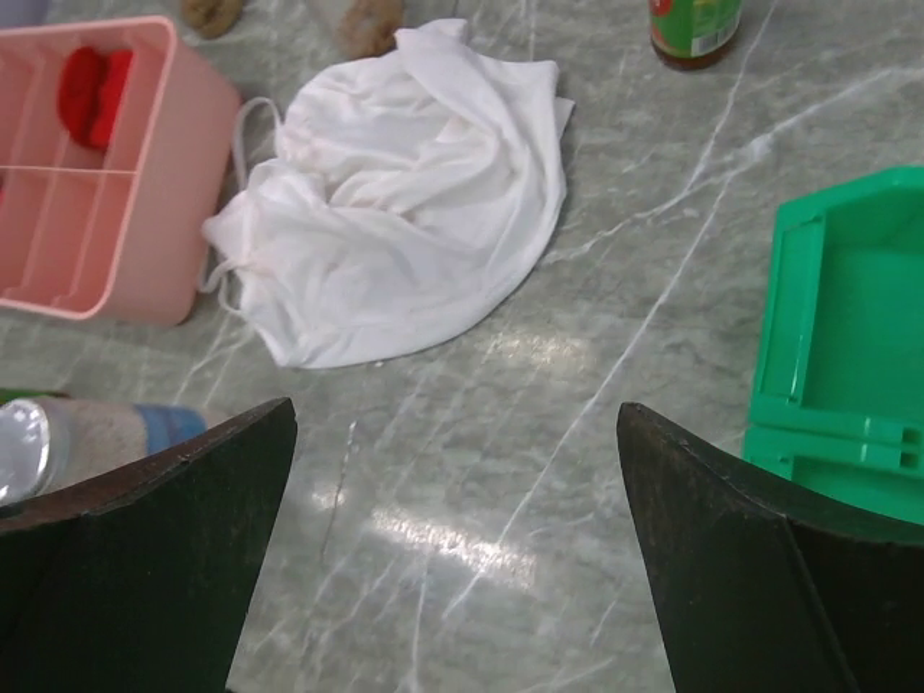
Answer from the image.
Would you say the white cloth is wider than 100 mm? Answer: Yes
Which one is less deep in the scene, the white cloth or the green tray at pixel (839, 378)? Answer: Of the white cloth and the green tray at pixel (839, 378), the shallower in depth is the green tray.
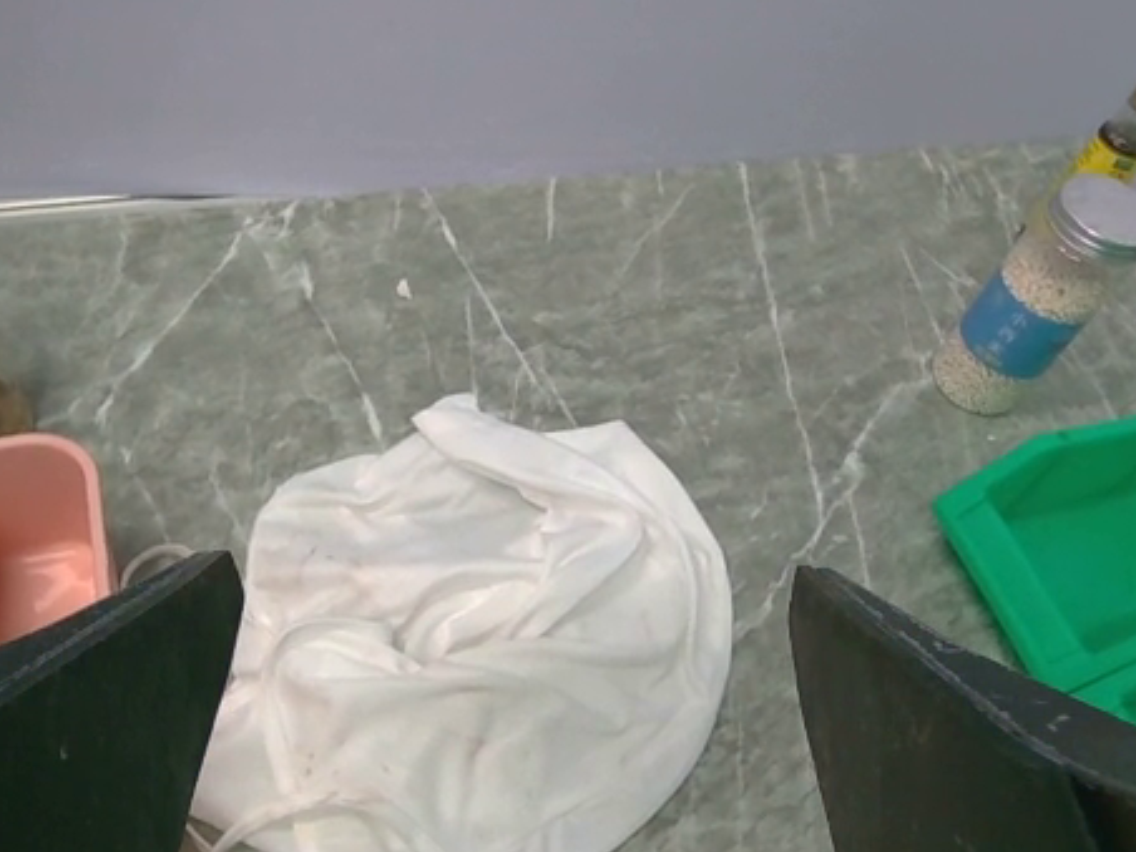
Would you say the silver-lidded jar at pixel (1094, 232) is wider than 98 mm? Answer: No
